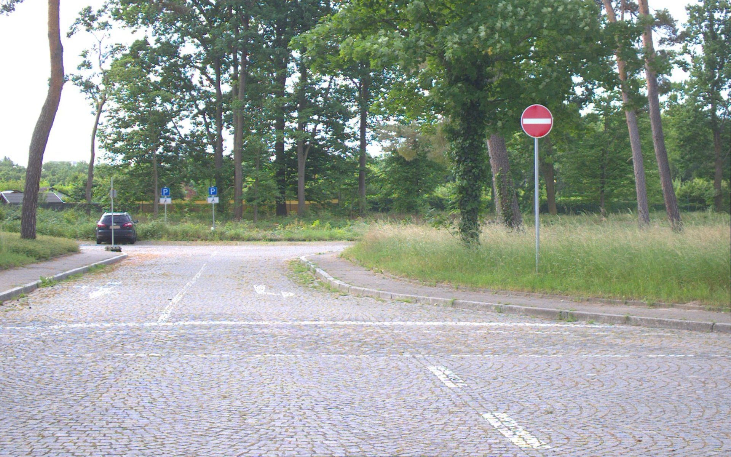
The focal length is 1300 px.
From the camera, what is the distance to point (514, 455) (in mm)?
8106

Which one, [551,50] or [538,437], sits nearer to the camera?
[538,437]

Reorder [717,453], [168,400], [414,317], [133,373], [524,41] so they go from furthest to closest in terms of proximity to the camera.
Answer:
[524,41] > [414,317] > [133,373] > [168,400] > [717,453]

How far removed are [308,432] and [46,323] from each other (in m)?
10.1

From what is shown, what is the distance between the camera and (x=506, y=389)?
36.8 ft

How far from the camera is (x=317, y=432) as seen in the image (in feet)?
29.1

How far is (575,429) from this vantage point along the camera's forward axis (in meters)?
9.13

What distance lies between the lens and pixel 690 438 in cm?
884

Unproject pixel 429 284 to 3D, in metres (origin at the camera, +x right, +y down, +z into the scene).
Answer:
(1.32, 1.20, 26.08)

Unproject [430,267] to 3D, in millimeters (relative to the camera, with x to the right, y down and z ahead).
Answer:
(1420, 919, 27436)

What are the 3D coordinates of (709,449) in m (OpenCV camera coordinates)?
(2.21, 1.43, 8.31)

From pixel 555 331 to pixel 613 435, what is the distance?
26.8 feet

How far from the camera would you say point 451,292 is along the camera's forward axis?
939 inches

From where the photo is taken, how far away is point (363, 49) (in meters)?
25.5

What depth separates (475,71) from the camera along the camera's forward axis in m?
27.5

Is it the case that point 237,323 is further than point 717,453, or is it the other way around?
point 237,323

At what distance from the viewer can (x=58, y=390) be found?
10.8 metres

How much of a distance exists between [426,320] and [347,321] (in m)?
1.22

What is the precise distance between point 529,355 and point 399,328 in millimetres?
3548

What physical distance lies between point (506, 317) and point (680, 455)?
11.2 meters

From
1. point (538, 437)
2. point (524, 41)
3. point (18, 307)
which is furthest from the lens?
point (524, 41)

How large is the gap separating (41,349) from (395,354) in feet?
13.0

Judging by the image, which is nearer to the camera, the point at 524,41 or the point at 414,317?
the point at 414,317
